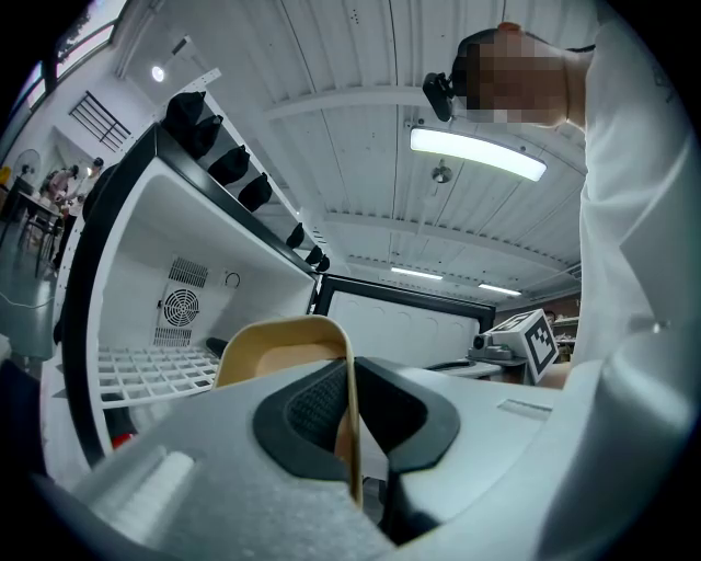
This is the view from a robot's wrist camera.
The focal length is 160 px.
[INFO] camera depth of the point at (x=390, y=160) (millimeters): 1640
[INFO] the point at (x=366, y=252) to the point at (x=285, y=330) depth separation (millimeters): 4079
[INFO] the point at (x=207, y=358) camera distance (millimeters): 261
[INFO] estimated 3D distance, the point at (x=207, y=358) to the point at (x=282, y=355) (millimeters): 286
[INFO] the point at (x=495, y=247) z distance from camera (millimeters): 2256
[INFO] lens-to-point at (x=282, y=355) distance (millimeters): 135
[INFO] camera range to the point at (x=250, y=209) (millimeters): 856
